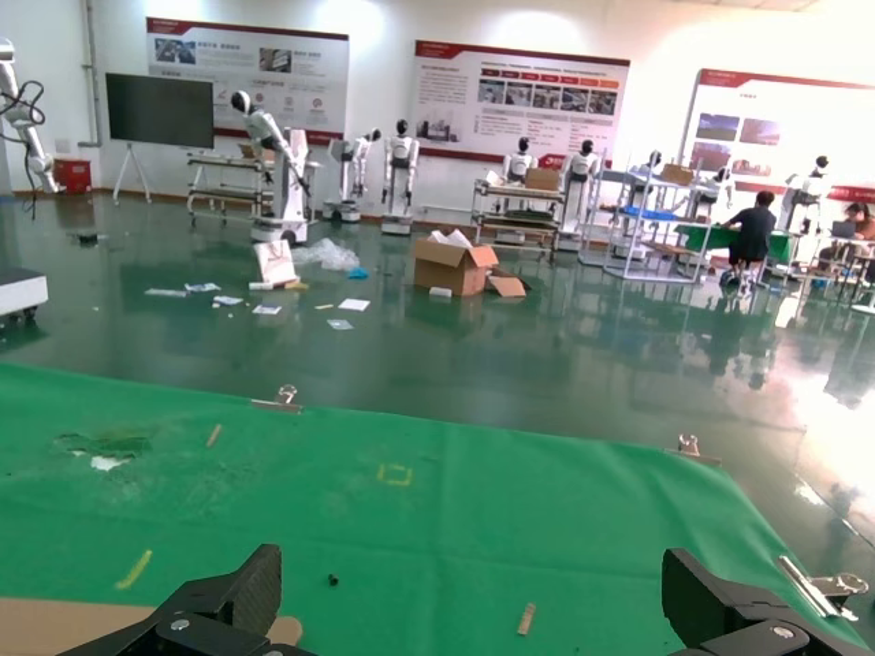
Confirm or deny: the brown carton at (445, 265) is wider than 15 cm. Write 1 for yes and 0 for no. 1
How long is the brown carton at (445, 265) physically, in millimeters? Approx. 572 mm.
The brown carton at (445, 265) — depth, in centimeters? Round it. Approx. 420 cm.
